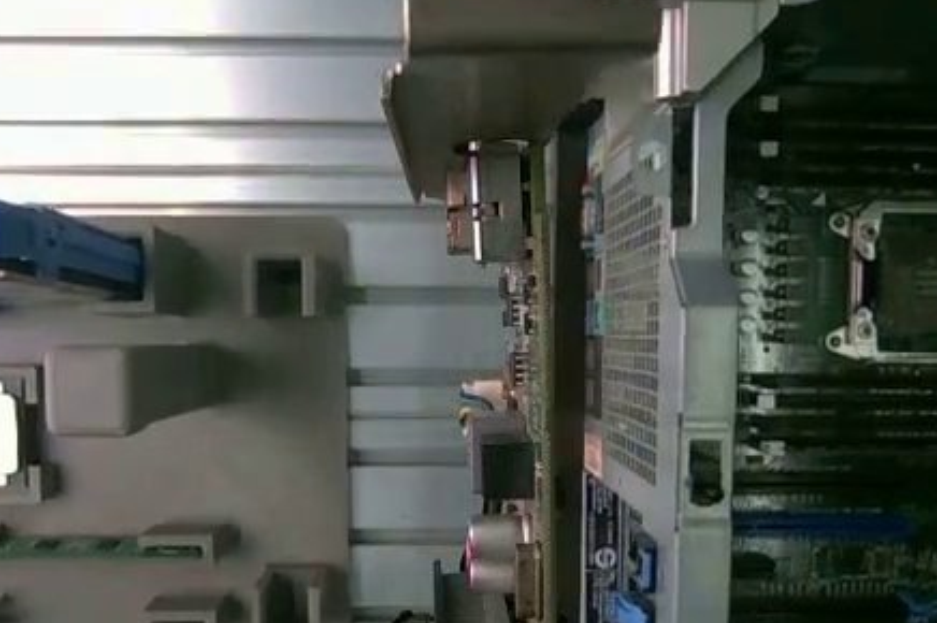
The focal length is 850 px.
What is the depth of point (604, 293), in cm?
35.5
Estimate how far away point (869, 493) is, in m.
0.40
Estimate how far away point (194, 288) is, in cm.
40.8
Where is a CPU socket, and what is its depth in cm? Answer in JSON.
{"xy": [935, 288], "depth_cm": 39.6}
